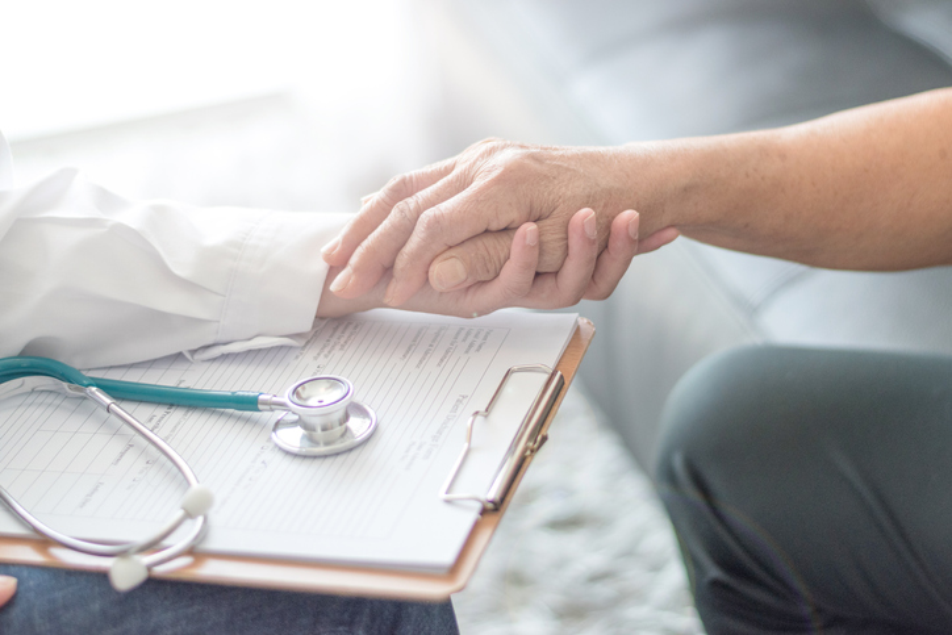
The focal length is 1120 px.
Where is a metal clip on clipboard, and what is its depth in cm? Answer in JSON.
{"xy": [518, 443], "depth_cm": 58.2}
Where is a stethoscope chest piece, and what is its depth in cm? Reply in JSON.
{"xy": [322, 418], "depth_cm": 58.5}
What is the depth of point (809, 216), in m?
0.80
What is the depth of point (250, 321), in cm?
68.9
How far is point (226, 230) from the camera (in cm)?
70.6
